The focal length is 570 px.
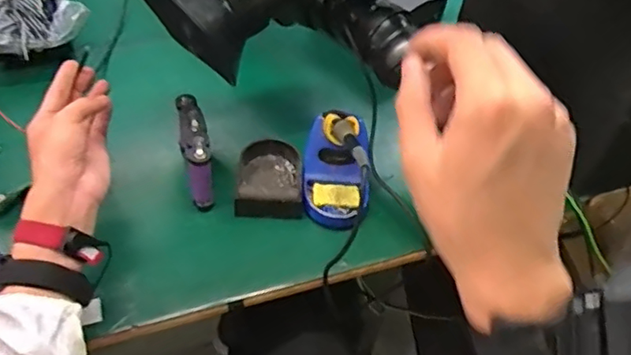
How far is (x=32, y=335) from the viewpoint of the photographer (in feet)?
1.463

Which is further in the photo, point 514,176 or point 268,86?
point 268,86

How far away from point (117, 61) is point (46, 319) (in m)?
0.550

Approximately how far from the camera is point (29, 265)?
0.587m

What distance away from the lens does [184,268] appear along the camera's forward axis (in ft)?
2.090

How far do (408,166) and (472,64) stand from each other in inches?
2.44

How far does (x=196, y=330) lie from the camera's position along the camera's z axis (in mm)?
1214

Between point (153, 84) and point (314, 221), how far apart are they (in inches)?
14.94

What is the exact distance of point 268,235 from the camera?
66.6 centimetres

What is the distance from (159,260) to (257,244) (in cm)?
11.1

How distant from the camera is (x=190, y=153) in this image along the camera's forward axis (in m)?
0.629

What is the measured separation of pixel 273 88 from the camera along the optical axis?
0.822 metres

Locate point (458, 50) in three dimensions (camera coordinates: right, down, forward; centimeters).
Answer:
(7.5, -6.7, 29.7)

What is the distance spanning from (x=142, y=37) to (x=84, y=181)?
0.468 m

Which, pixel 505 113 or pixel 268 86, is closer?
pixel 505 113

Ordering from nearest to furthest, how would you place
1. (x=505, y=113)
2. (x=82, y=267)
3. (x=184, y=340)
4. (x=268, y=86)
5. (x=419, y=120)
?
(x=505, y=113), (x=419, y=120), (x=82, y=267), (x=268, y=86), (x=184, y=340)

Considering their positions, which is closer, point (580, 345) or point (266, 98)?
point (580, 345)

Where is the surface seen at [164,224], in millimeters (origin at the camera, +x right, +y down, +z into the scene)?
(-175, 54, 657)

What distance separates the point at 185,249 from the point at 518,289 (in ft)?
1.453

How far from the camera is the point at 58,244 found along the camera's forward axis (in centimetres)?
49.6

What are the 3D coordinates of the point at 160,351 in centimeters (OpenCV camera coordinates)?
(-32.8, 36.8, 120.2)

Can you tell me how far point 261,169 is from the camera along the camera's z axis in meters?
0.715

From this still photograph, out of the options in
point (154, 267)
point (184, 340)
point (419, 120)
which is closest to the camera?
point (419, 120)
